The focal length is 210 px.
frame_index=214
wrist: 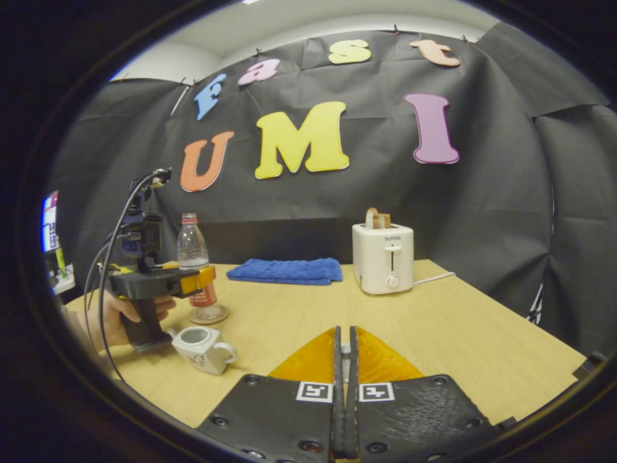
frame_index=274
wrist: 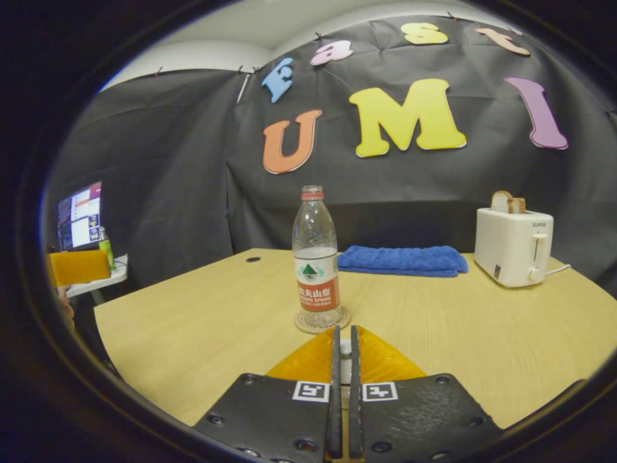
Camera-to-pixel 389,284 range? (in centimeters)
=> around 41.0cm
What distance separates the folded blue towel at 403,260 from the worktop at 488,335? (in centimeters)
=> around 35.6cm
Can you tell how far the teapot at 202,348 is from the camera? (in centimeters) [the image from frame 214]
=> around 17.5cm
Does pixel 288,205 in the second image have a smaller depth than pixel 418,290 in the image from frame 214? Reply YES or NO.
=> NO
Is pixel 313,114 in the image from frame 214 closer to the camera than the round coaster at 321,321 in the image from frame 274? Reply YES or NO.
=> NO
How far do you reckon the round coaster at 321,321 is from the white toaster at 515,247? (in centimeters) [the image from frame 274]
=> around 38.3cm
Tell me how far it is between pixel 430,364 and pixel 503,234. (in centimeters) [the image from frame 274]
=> around 32.2cm
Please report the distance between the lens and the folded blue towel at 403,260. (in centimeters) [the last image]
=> around 50.6cm
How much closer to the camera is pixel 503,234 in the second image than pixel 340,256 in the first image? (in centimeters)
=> 43.1cm
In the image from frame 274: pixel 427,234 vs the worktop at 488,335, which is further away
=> pixel 427,234
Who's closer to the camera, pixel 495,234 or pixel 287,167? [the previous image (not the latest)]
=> pixel 495,234
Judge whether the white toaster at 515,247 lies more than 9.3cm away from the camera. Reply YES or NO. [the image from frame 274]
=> YES
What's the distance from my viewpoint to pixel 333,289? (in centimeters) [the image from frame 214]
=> around 51.0cm
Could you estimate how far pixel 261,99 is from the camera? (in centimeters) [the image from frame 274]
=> around 96.4cm
